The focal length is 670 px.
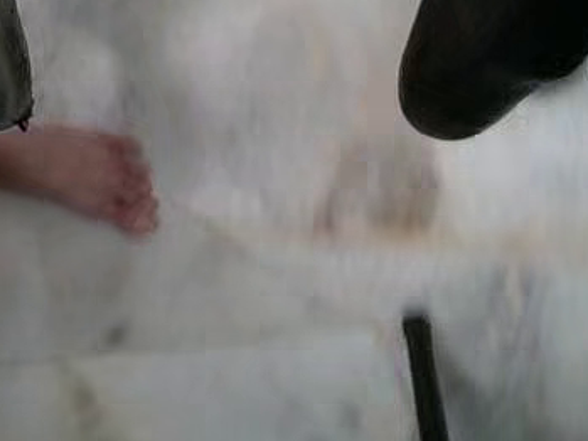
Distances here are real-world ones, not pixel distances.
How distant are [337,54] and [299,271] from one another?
0.195m

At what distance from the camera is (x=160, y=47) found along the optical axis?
61.8cm

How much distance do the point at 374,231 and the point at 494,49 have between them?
1.749 ft

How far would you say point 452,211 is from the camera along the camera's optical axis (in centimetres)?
60.2

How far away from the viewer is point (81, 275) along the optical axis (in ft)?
2.114

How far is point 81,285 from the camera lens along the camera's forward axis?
0.645 metres

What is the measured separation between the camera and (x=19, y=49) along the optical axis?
92 millimetres

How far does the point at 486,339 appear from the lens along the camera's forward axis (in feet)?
1.980

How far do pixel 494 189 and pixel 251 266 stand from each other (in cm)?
21.8

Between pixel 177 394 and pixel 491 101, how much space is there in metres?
0.591

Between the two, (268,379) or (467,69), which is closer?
(467,69)

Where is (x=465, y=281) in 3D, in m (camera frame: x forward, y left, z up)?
(0.604, -0.143, -0.051)

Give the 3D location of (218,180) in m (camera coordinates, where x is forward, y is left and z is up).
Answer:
(0.622, 0.070, 0.037)

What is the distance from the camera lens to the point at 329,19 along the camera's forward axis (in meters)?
0.598

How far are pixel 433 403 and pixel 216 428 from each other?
0.203 metres

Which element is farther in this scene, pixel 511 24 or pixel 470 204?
pixel 470 204

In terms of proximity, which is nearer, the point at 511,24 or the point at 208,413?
the point at 511,24

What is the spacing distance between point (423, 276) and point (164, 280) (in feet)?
0.762

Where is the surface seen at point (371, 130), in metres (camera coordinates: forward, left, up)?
(0.605, -0.066, 0.079)

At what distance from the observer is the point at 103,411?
654 millimetres

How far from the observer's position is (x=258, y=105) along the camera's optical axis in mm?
613
